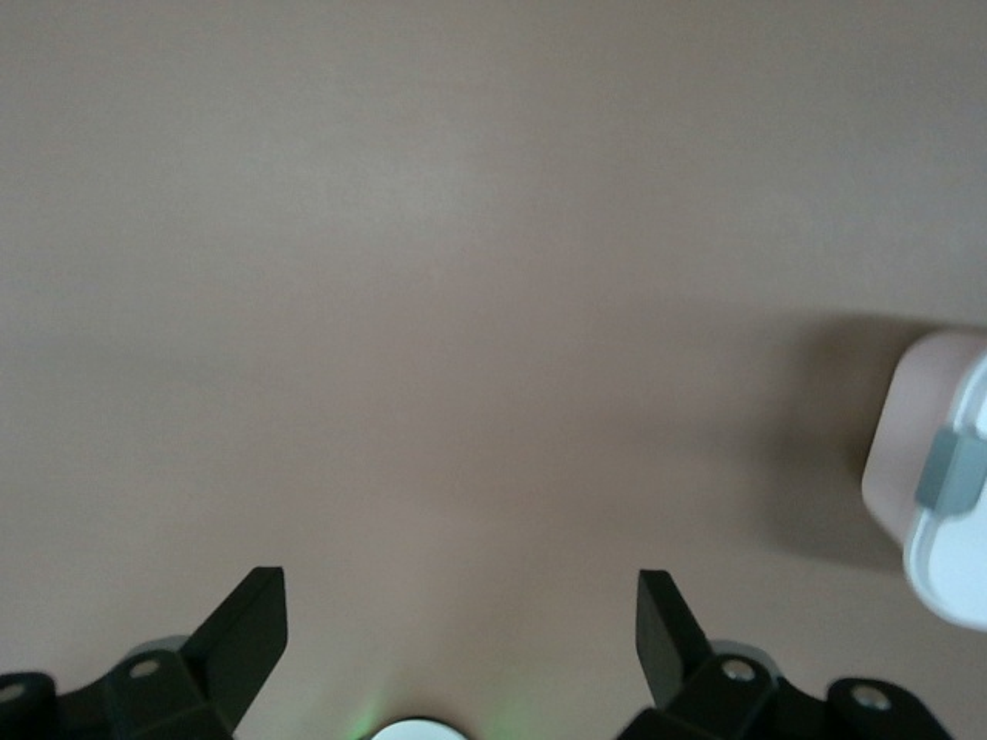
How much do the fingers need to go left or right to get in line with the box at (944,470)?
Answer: I'd say 33.2cm to the right.
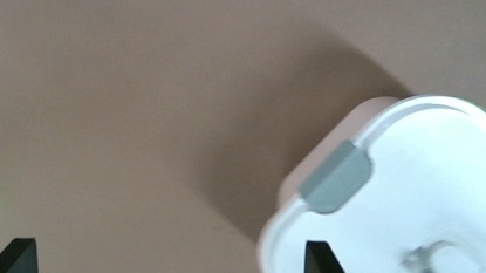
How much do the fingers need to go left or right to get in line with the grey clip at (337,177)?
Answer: I'd say 12.5cm to the right.
